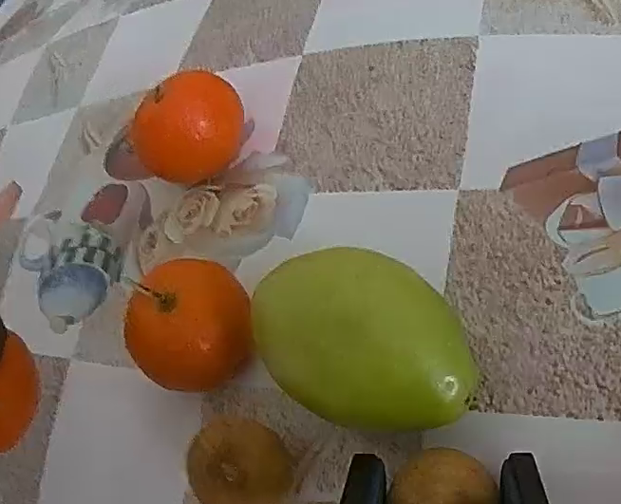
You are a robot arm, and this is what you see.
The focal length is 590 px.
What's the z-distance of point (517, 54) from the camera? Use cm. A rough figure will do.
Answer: I'd estimate 17 cm.
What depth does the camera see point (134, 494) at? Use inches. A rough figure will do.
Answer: It's about 6 in away.
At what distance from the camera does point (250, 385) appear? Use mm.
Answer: The camera is 160 mm from point (250, 385).
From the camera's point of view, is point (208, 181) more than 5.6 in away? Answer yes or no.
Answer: yes
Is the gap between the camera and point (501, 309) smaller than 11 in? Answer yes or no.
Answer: yes
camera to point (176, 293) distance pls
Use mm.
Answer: 151 mm or so.
